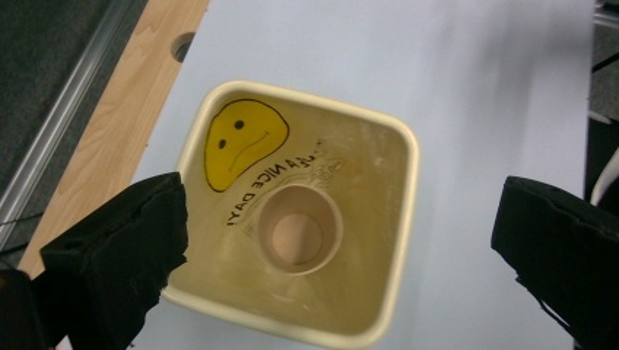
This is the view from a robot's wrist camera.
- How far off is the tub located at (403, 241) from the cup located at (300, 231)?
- 15.1 centimetres
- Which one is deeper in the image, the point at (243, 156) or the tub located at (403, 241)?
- The point at (243, 156)
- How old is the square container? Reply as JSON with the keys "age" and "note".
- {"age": null, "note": "The container's age can't be told from the photo."}
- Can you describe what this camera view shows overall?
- The view looks down on a pale work surface with a wooden edge, where a cream-coloured square container with rounded corners holds a smaller round vessel. A yellow smiley face and some lettering can be seen on the container's inside. Black gripper fingers come in from the left and right sides.
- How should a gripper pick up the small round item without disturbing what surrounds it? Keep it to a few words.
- Reach in from above, pinch its rim gently, lift straight up.
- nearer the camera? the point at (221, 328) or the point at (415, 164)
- The point at (415, 164)
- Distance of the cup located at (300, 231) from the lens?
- 33.3 centimetres
